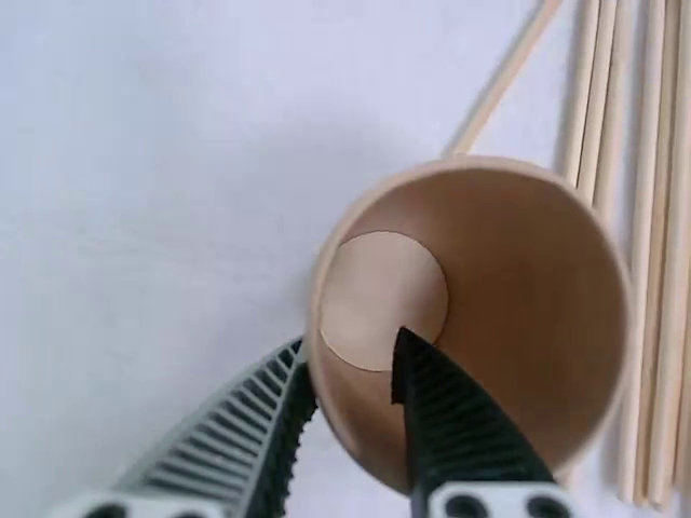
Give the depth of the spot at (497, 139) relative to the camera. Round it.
That's 0.19 m.
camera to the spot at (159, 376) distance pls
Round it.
The spot at (159, 376) sits about 0.21 m away.
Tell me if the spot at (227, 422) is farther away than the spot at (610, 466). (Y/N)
N
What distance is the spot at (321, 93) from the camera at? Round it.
The spot at (321, 93) sits about 0.20 m away.
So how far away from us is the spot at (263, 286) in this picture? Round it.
The depth is 0.20 m.
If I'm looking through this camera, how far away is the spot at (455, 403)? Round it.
That's 0.10 m.
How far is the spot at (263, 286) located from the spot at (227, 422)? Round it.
Around 0.10 m.
